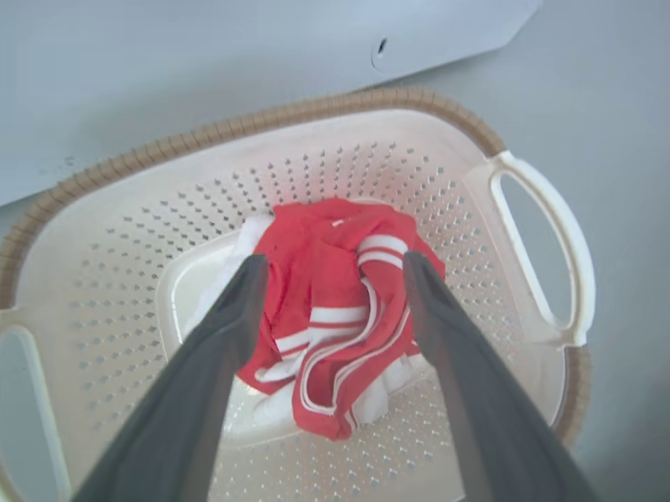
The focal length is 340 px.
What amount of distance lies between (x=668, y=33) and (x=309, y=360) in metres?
0.562

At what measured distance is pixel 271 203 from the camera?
28.2 centimetres

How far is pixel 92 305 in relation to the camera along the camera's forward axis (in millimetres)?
222

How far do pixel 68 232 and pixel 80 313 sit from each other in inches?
1.99

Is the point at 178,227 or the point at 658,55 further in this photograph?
the point at 658,55

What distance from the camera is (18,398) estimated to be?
34.0cm

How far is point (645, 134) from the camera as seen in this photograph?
363 mm

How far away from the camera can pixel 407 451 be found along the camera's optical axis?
0.257 meters

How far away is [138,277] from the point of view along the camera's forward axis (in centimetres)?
26.0

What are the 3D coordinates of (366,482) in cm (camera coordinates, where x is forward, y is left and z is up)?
(24.3, -2.2, -16.2)

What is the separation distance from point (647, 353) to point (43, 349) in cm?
49.8

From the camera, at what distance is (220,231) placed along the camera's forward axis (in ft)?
0.982

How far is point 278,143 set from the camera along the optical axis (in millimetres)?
213

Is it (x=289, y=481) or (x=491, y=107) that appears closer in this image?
(x=289, y=481)

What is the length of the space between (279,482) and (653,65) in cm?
58.6

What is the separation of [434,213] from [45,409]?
11.33 inches

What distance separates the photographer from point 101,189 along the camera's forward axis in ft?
0.645

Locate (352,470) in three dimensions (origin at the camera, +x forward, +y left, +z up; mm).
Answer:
(258, -13, -163)

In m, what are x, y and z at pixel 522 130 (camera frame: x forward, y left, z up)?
(0.365, -0.205, 0.132)

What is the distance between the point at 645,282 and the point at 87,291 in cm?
49.5
